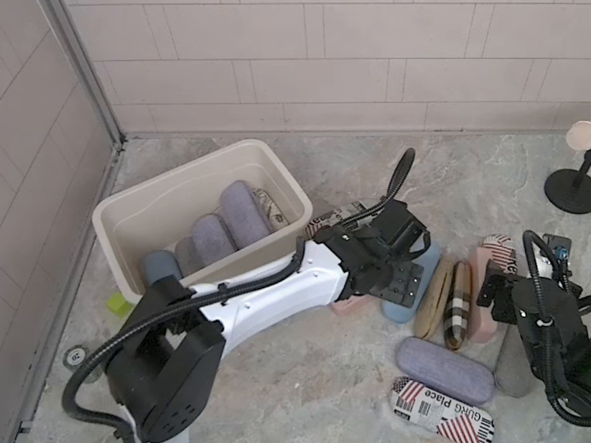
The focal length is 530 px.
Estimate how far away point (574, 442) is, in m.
0.807
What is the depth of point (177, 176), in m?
0.913
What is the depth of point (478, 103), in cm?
120.9
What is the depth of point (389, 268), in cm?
73.5
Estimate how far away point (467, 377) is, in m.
0.841
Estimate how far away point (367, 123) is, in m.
1.256
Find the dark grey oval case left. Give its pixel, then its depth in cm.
(188, 257), 97.5 cm
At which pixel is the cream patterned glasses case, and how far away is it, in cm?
(273, 217), 99.2 cm
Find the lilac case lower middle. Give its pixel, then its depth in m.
(213, 242), 0.945 m
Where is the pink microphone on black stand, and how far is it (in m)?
(577, 192), 1.102 m
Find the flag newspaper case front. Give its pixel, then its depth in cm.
(465, 425), 79.2 cm
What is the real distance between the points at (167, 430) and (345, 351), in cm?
45.7
